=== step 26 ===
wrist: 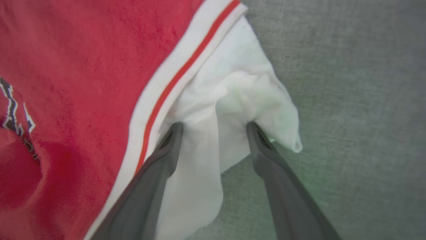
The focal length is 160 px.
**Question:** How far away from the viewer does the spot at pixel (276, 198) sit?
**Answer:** 2.6 inches

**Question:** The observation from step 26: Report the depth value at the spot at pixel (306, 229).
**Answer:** 2.1 inches

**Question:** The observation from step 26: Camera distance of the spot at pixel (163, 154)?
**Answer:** 3.2 inches

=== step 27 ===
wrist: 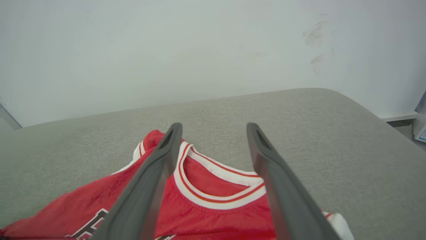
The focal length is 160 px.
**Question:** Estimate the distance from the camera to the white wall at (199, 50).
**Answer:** 22.2 inches

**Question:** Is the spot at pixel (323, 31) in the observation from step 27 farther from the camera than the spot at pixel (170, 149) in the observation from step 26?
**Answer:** Yes

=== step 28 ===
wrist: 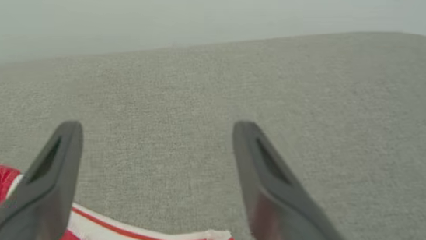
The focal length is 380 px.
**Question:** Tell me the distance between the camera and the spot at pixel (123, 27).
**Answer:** 24.0 inches

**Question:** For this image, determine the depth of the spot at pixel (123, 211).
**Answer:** 9.9 inches

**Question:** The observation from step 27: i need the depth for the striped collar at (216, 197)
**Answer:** 8.1 inches

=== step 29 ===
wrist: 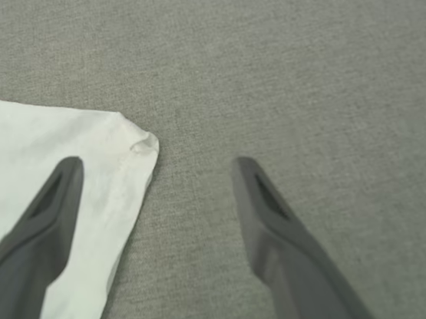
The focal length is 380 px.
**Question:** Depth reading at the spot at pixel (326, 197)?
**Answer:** 7.5 inches

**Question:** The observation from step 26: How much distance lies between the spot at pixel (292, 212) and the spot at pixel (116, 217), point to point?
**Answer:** 2.5 inches

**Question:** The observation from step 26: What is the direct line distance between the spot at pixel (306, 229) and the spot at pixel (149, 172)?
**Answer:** 2.5 inches

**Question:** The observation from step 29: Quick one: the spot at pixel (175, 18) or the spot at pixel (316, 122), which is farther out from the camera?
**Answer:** The spot at pixel (175, 18)

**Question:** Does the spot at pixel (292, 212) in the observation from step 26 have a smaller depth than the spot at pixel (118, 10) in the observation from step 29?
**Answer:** Yes

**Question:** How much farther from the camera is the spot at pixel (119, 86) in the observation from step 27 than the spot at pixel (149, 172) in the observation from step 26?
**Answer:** 22.4 inches

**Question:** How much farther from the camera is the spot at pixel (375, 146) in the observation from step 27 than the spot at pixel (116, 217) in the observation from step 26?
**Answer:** 7.8 inches

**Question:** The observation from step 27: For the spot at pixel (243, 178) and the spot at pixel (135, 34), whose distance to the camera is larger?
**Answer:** The spot at pixel (135, 34)

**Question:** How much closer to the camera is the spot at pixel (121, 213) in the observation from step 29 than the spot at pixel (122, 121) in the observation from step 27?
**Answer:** 9.3 inches

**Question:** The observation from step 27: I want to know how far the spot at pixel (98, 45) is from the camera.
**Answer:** 21.9 inches

